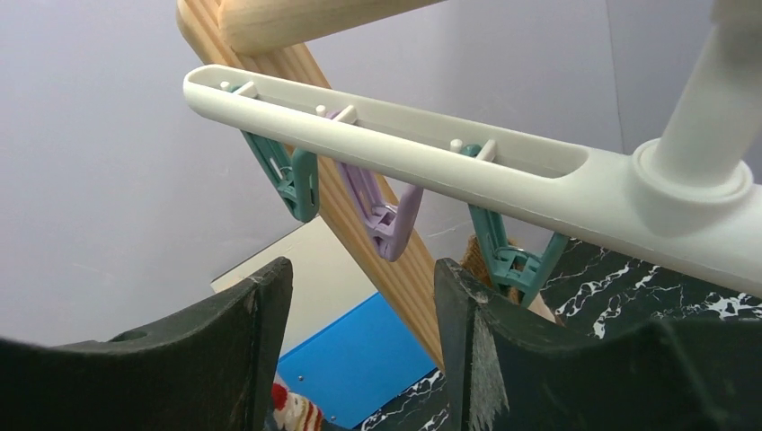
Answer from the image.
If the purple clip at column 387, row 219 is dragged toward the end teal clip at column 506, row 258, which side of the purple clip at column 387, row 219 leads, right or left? right
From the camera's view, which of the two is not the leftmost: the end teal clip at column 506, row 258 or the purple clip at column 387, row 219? the end teal clip
